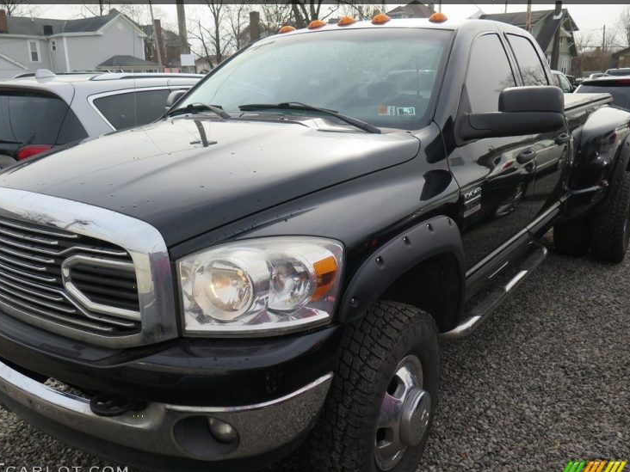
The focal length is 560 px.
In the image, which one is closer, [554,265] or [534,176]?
[534,176]

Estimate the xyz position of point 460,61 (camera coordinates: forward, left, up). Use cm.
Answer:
(264, -68, 82)

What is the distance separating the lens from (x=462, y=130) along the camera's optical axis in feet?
7.99

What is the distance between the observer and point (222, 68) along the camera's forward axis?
339cm

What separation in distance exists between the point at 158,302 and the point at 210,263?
17 cm

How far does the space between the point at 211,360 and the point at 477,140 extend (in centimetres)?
164

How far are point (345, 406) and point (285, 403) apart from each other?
28cm

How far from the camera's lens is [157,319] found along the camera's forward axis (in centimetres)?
153

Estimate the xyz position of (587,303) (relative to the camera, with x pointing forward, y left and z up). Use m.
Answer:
(4.05, -1.97, -0.49)

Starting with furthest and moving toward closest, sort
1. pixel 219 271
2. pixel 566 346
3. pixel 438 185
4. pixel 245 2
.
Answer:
1. pixel 245 2
2. pixel 566 346
3. pixel 438 185
4. pixel 219 271

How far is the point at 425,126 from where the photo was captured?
93.5 inches

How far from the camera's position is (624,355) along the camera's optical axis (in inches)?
129

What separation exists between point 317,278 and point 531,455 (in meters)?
1.48

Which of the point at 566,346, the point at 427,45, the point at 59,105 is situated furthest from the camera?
the point at 59,105

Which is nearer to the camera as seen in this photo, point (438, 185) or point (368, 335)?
point (368, 335)

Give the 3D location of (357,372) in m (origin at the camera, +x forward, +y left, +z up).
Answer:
(1.77, -0.14, -0.44)

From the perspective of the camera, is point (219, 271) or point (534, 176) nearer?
point (219, 271)

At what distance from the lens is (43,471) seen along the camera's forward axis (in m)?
2.33

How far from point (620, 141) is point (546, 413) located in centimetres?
280

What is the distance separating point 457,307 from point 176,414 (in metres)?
1.30

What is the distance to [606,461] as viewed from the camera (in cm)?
238

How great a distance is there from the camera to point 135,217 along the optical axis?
155cm

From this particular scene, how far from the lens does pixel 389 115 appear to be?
2.51 m
